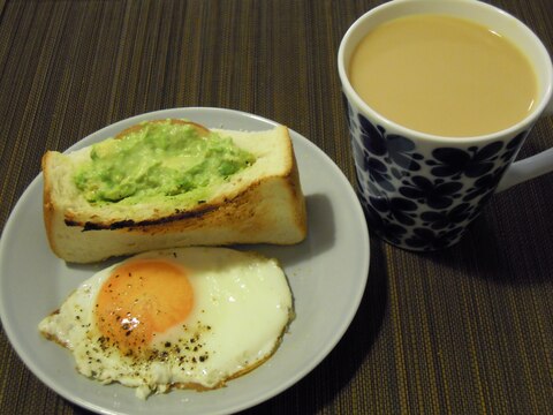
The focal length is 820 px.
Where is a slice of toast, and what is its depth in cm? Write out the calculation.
Position in the image: (179, 221)
Opposite edges: (45, 221), (301, 191)
Apparent span = sqrt((301 - 45)^2 + (221 - 191)^2) = 258 px
Actual span ≈ 11.5 cm
Distance = focal length * actual span / apparent span = 820 * 11.5 / 258 = 36.6 cm
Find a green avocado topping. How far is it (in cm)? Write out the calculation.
Position in the image: (159, 164)
Opposite edges: (74, 178), (251, 155)
Apparent span = sqrt((251 - 74)^2 + (178 - 155)^2) = 178 px
Actual span ≈ 7.9 cm
Distance = focal length * actual span / apparent span = 820 * 7.9 / 178 = 36.4 cm
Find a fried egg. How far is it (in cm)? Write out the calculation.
Position in the image: (174, 319)
Opposite edges: (45, 336), (292, 301)
Apparent span = sqrt((292 - 45)^2 + (336 - 301)^2) = 249 px
Actual span ≈ 10.9 cm
Distance = focal length * actual span / apparent span = 820 * 10.9 / 249 = 35.9 cm
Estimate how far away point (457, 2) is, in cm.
35.0
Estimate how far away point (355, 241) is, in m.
0.369
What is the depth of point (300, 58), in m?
0.470
